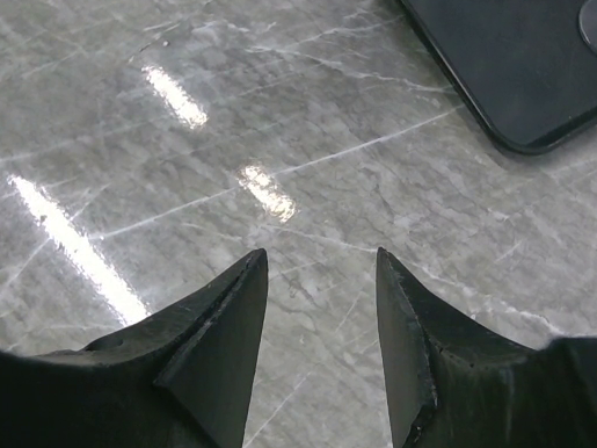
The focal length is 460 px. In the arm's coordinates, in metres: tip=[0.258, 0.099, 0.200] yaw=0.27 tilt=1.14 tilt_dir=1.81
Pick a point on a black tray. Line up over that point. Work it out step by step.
Black tray: at (495, 21)
Where the gripper would land: (314, 299)
Error right in the image: about 0.156 m
Error up in the image: about 0.243 m
Image right, in the arm's axes = (cos(yaw), sin(yaw)) = (cos(0.27), sin(0.27)) = (0.964, 0.267)
Image up, in the arm's axes = (-sin(yaw), cos(yaw)) = (-0.267, 0.964)
Move = error right * image right + error up * image up = 0.156 * (0.964, 0.267) + 0.243 * (-0.267, 0.964) = (0.086, 0.276) m
Goal = tip + move = (0.258, 0.099) + (0.086, 0.276) = (0.344, 0.375) m
Distance to move = sqrt(0.086^2 + 0.276^2) = 0.289 m
Lined up already (within 0.02 m)? 0.289 >= 0.02, so no
